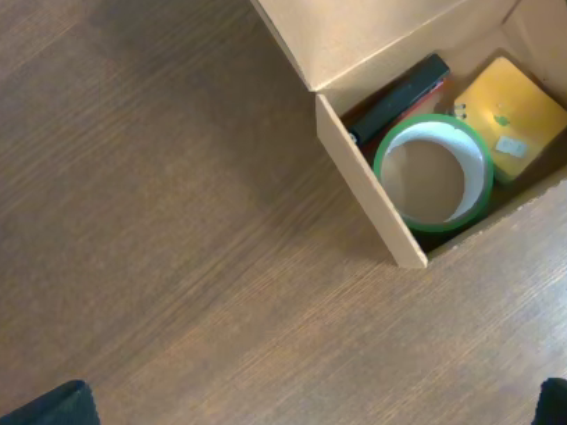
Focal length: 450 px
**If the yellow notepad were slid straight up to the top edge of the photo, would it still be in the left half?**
no

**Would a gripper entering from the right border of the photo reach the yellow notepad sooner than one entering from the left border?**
yes

